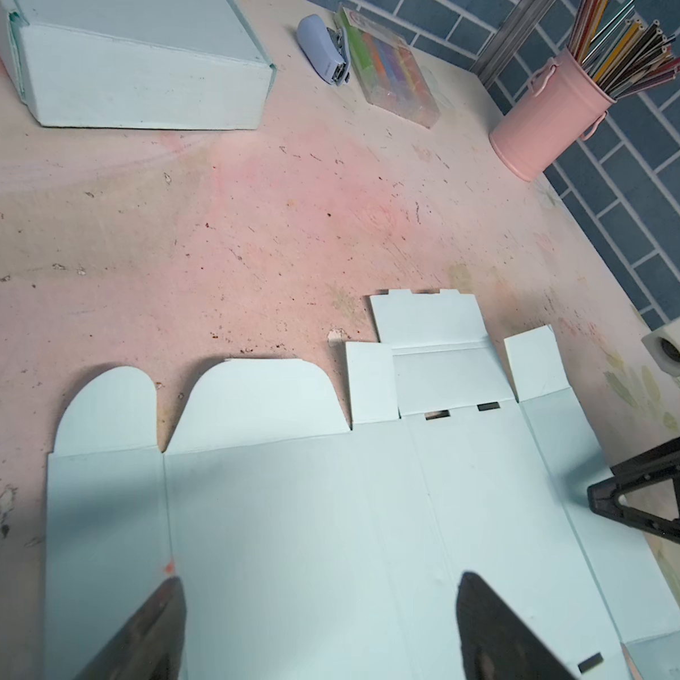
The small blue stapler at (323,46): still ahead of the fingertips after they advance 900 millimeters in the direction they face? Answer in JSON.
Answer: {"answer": false}
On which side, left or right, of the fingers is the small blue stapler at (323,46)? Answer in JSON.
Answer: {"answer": "right"}
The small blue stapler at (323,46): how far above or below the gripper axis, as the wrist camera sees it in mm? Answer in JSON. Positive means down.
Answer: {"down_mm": -186}
